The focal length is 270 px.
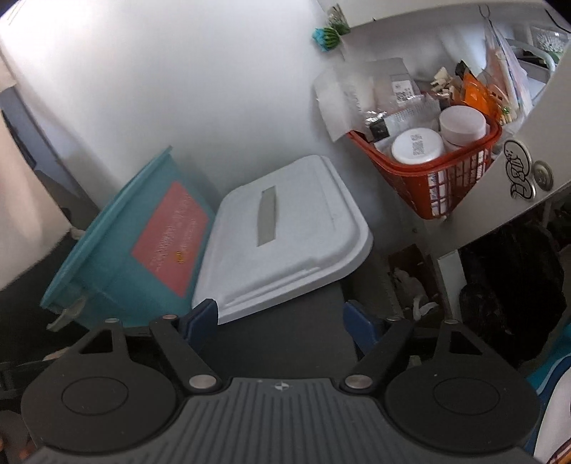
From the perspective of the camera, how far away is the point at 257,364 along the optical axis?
8.00 inches

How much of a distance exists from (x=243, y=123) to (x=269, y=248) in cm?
29.0

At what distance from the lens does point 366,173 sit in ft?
1.688

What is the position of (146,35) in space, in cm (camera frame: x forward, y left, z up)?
(31.5, 24.2, 36.7)

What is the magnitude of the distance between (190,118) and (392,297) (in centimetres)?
43.8

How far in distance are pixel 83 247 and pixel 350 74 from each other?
40.4cm

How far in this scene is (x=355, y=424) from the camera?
45 millimetres

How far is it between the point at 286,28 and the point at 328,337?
1.484 feet

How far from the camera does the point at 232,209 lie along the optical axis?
393 mm

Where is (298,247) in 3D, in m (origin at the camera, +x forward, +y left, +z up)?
(0.243, -0.015, -0.005)

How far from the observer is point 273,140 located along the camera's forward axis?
1.535ft

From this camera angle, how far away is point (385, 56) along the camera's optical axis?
1.126 ft

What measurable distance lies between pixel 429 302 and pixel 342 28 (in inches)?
19.23

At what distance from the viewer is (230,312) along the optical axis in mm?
240

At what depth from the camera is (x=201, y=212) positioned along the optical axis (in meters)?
0.392

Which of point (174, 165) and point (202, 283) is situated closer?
point (202, 283)

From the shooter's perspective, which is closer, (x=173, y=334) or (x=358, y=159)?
(x=173, y=334)

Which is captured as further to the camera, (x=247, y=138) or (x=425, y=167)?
(x=247, y=138)

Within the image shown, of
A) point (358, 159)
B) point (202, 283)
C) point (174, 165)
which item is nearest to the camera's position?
point (202, 283)

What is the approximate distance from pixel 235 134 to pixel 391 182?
30.0cm

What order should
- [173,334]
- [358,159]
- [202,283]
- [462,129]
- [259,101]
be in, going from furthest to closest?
[358,159], [259,101], [202,283], [462,129], [173,334]

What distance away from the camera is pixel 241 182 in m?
0.518

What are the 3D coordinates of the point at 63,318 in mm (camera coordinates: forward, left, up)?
(182, 209, -73)
